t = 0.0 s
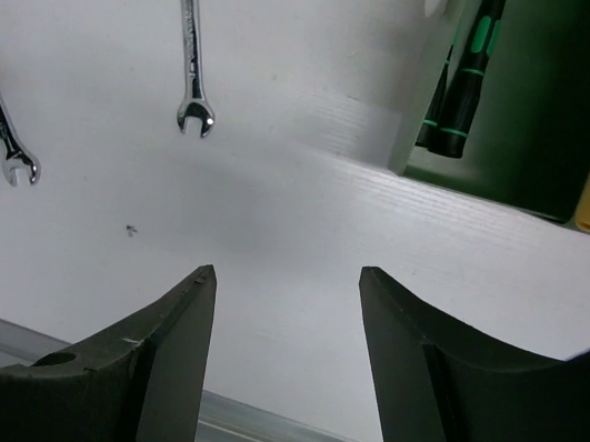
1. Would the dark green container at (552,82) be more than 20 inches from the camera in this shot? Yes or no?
no
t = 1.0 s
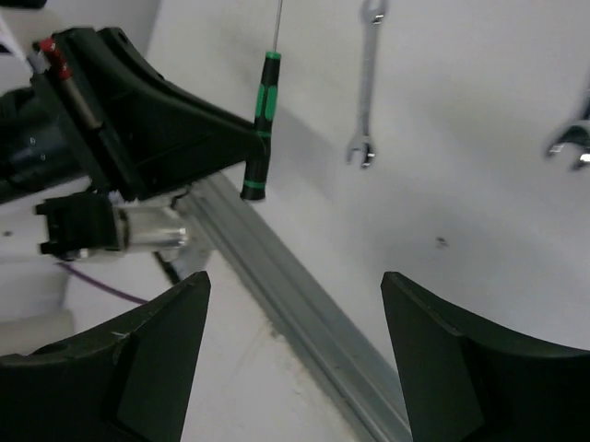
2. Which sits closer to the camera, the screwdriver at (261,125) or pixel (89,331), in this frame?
pixel (89,331)
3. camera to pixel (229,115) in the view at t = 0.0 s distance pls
approx. 13.3 inches
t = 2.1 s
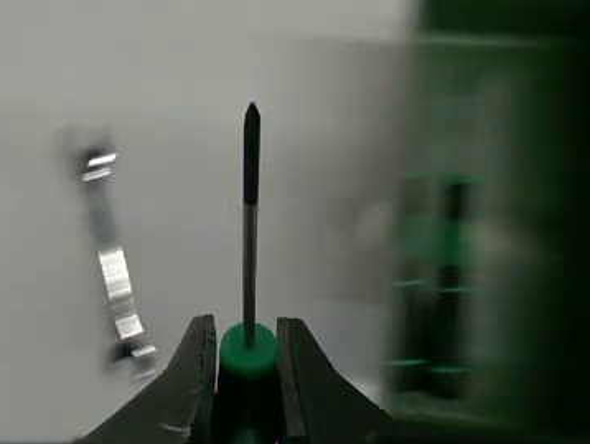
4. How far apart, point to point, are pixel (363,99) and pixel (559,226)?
approx. 5.3 inches
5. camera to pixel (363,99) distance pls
approx. 14.8 inches
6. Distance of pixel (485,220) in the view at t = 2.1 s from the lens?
approx. 11.7 inches
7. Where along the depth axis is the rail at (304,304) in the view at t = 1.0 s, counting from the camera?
approx. 15.2 inches
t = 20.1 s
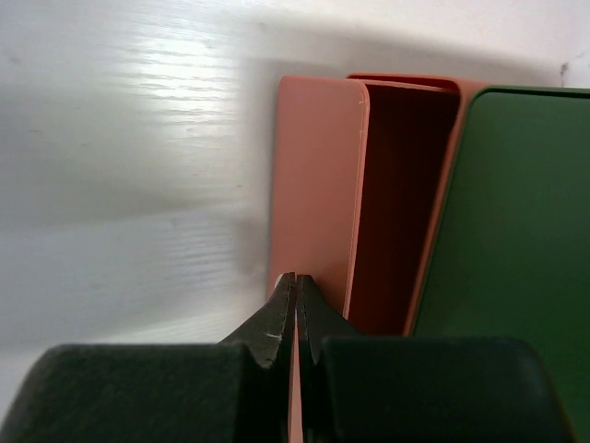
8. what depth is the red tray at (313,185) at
approx. 5.5 inches
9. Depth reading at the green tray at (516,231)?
approx. 4.0 inches
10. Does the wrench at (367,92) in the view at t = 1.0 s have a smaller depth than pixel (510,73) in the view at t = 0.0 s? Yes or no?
no
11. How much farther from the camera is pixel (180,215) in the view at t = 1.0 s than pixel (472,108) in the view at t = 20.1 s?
16.1 inches
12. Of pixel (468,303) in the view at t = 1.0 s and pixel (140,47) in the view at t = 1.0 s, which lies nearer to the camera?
pixel (468,303) in the view at t = 1.0 s
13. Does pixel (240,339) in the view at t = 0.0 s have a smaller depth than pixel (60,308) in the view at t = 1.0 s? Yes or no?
yes
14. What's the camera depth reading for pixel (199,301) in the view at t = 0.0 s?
approx. 4.9 inches
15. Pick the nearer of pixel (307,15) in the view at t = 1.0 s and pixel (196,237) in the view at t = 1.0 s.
pixel (307,15) in the view at t = 1.0 s
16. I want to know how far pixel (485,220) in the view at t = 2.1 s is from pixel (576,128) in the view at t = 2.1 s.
approx. 2.2 inches
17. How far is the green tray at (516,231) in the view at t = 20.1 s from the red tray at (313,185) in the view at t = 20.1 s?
approx. 2.7 inches
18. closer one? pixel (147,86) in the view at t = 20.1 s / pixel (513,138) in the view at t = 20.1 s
pixel (513,138) in the view at t = 20.1 s
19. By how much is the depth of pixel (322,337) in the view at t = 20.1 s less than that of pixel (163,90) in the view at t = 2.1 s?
11.8 inches
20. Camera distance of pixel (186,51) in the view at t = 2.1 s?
approx. 15.0 inches
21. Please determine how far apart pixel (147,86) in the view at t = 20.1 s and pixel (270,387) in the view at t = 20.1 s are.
approx. 5.1 inches
